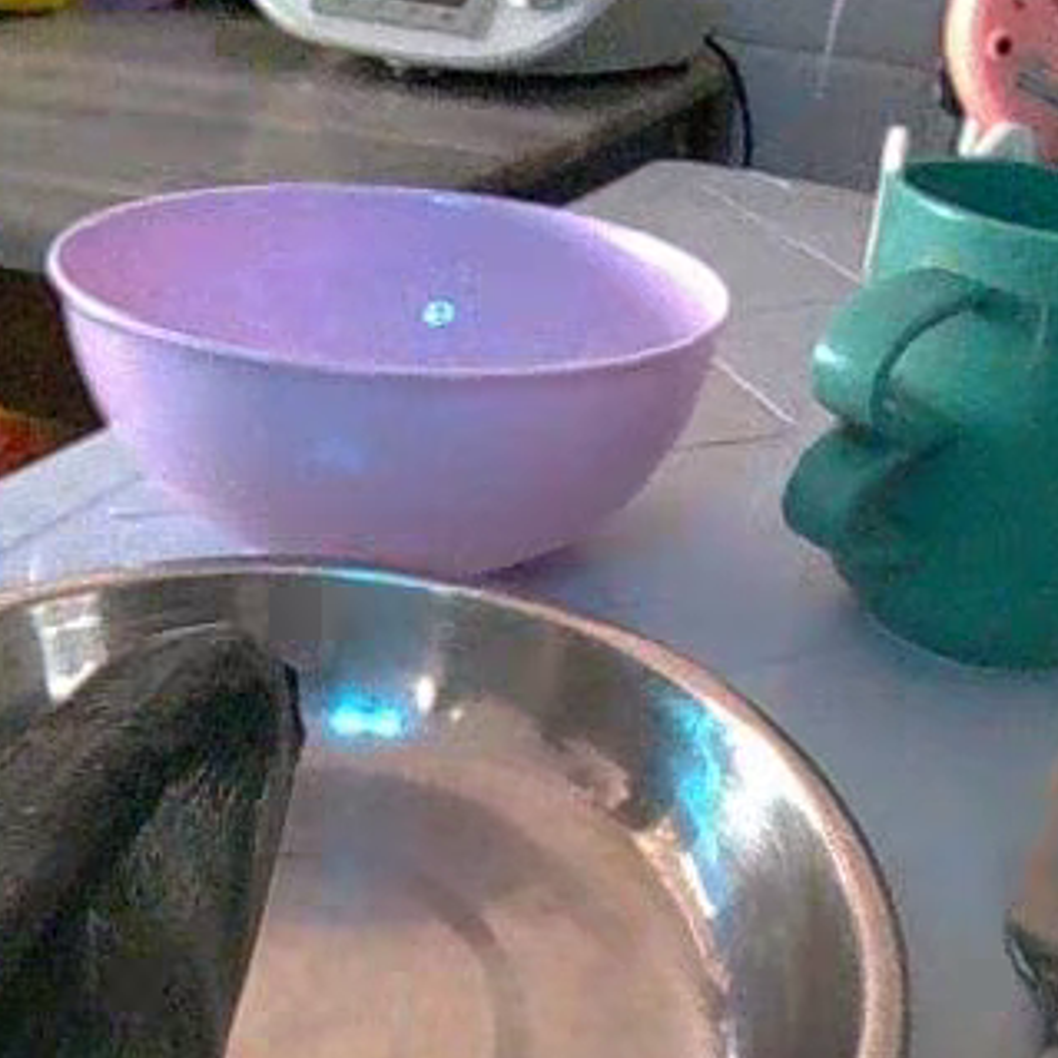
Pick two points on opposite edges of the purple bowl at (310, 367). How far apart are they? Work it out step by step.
Actual span: about 12.1 cm
Edges: (72, 338), (688, 413)
Span in the image = sqrt((688 - 72)^2 + (413 - 338)^2) = 621 px
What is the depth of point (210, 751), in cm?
8.2
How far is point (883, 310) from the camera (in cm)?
24.9
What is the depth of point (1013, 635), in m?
0.279
